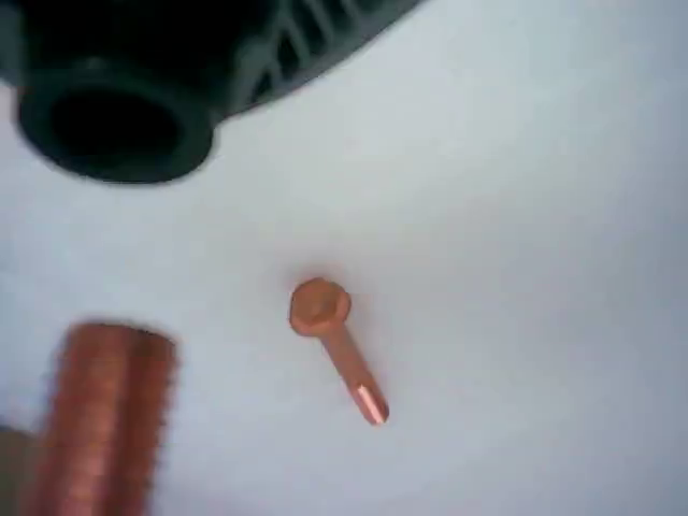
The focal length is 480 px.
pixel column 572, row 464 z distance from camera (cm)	23.8
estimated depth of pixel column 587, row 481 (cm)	23.2
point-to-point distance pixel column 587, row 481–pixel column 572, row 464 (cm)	0.9
